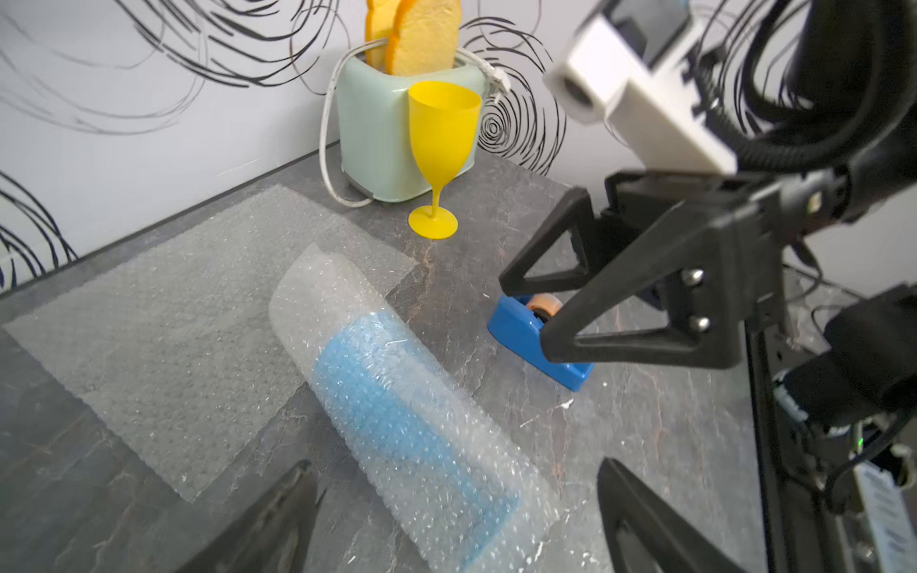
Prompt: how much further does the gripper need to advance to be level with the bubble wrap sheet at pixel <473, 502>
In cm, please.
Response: 5.9cm.

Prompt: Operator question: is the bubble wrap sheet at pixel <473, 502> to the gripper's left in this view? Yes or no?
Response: No.

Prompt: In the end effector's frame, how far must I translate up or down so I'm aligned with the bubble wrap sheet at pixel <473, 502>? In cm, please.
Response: 11.3cm down.

